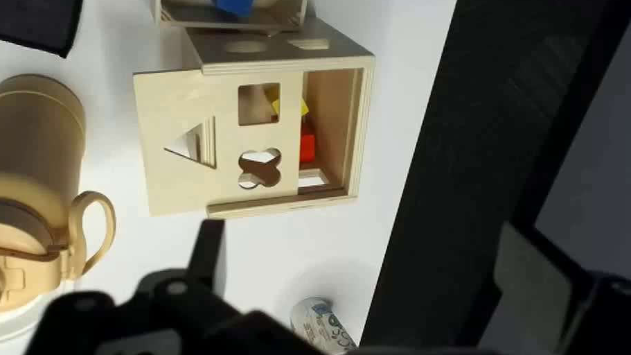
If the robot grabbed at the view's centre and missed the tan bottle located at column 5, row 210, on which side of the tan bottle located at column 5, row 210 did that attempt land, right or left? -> right
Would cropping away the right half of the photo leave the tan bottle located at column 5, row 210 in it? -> yes
